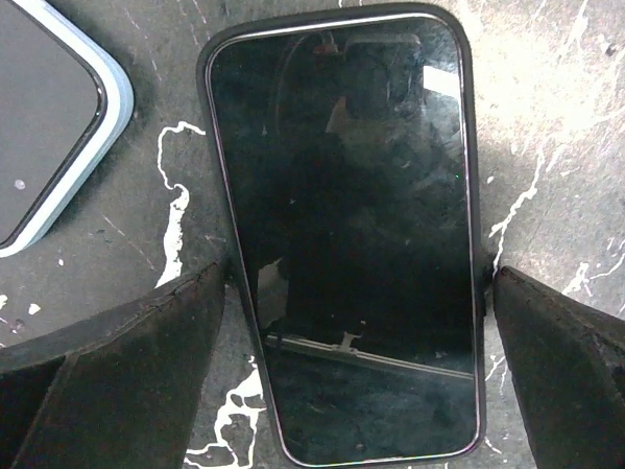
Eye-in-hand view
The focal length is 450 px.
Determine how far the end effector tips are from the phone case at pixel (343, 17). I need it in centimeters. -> Distance is 7.8 centimeters.
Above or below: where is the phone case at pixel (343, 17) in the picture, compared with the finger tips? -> In the picture, the phone case at pixel (343, 17) is above the finger tips.
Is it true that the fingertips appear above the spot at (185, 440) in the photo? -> Yes.
